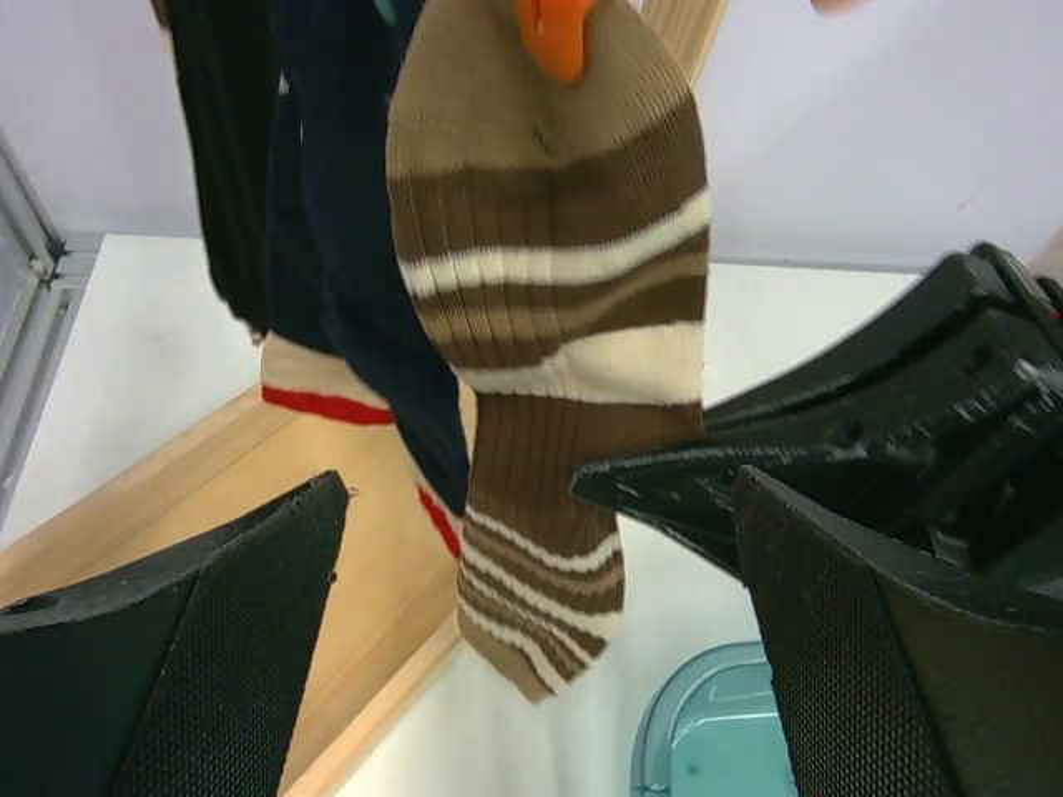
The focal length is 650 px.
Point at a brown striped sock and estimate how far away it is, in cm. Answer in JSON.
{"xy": [552, 200], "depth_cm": 15.1}
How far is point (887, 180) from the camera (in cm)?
70.9
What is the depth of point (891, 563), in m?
0.089
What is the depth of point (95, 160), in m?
0.556
